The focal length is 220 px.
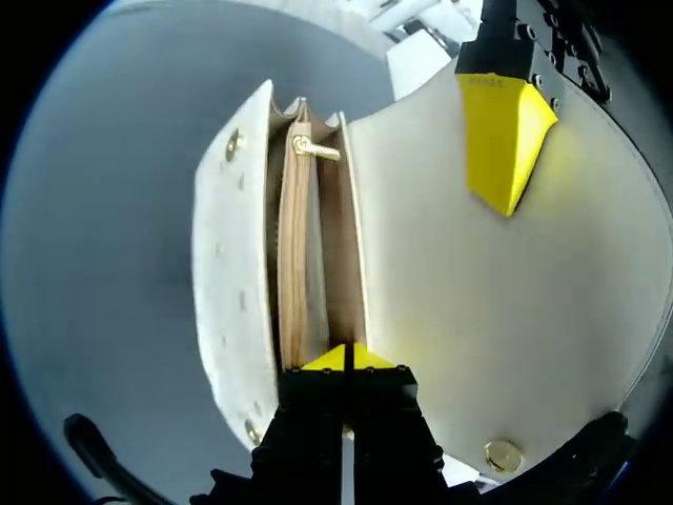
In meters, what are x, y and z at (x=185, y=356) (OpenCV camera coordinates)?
(-0.144, 0.085, 0.147)

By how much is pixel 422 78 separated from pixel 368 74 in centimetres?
11.3

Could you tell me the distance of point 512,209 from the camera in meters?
0.06

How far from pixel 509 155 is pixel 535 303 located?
0.05 meters

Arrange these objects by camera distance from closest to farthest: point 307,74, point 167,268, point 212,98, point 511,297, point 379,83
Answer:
1. point 511,297
2. point 167,268
3. point 212,98
4. point 307,74
5. point 379,83

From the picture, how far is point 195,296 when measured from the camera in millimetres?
153

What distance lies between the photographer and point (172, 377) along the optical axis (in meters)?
0.13

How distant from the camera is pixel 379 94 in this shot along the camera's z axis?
0.36 metres

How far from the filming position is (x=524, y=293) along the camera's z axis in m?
0.06

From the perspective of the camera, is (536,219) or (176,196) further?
(176,196)

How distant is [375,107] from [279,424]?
1.487ft

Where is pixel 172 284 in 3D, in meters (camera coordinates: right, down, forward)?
(-0.150, 0.020, 0.149)

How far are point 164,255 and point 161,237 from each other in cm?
1.6

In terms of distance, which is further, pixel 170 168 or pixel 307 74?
pixel 307 74

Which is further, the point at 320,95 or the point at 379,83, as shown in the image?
the point at 379,83

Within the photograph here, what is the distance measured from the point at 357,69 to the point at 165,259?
0.46m

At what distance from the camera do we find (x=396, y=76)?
38.6cm

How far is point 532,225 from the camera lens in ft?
0.17

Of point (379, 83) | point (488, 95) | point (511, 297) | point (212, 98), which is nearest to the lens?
point (488, 95)

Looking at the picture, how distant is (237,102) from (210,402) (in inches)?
12.68

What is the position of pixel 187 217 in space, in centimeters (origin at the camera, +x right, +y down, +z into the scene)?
(-14.3, -3.9, 16.0)

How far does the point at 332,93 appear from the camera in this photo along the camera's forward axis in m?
0.28

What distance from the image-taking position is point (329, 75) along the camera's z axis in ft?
0.92
